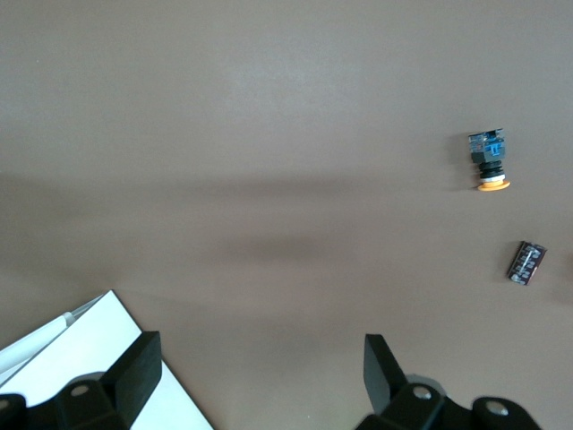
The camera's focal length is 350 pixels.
- Looking at this photo, what's the depth of the yellow-orange button seen at (488,161)?
1: 270 millimeters
2: 467 millimeters
- 2
- So how far away from us is point (494,28) in this picture?
1: 450 millimeters
2: 1375 millimeters
3: 786 millimeters
- 1
- So how far away from us is point (438,292) in this picture?
1: 1126 millimeters
2: 547 millimeters
- 2
- Say the depth of point (468,243).
1: 1653 millimeters
2: 933 millimeters
3: 526 millimeters
- 3
- What is the depth separation between point (275,131) and point (213,378), the farther of the two?
1: 103 millimeters
2: 57 millimeters
- 1
- Camera distance of point (81,374)?
1: 122 millimeters
2: 410 millimeters
3: 224 millimeters
- 2
